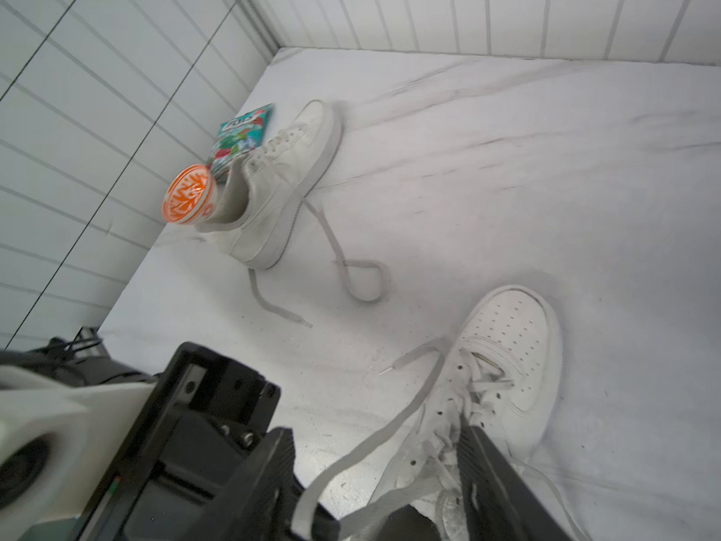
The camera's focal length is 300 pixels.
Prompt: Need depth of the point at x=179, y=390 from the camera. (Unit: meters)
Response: Approximately 0.151 m.

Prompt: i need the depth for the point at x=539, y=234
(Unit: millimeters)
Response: Approximately 323 mm.

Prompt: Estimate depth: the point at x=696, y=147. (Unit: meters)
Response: Approximately 0.284 m.

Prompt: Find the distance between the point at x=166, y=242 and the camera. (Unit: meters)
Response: Approximately 0.647 m.

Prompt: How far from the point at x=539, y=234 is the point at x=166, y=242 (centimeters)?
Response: Approximately 68.0 cm.

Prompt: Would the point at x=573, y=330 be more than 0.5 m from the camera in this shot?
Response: No.

